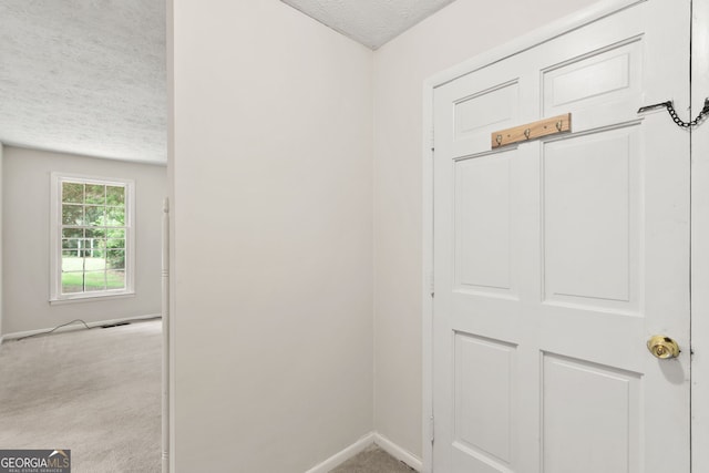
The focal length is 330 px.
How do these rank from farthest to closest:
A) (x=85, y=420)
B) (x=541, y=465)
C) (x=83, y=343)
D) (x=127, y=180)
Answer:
(x=127, y=180), (x=83, y=343), (x=85, y=420), (x=541, y=465)

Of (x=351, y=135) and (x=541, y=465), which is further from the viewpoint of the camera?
(x=351, y=135)

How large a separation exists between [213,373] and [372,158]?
151 cm

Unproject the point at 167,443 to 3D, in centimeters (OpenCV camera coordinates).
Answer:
(-80, 89, 143)

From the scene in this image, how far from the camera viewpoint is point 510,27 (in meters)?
1.50

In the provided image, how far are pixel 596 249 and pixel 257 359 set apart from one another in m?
1.55

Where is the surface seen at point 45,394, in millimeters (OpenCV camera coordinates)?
(-2642, 1357, 2838)

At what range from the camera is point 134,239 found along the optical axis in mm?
5484

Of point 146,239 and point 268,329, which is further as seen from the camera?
point 146,239

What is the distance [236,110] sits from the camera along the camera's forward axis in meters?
1.56

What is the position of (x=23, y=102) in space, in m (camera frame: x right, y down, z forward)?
(-3.10, -1.26, 3.11)

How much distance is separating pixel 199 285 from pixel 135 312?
518 centimetres

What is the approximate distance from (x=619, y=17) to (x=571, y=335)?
47.2 inches

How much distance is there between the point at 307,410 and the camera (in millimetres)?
1824

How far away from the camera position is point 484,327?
1.59m

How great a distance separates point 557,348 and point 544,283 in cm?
27

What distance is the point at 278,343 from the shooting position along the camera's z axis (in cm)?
172

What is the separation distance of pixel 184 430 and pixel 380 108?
6.58ft

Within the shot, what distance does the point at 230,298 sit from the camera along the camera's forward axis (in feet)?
5.08

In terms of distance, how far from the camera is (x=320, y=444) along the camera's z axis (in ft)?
6.16

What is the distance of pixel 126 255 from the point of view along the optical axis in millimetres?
5465

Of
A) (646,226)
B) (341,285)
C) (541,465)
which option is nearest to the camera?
(646,226)

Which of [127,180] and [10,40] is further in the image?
[127,180]
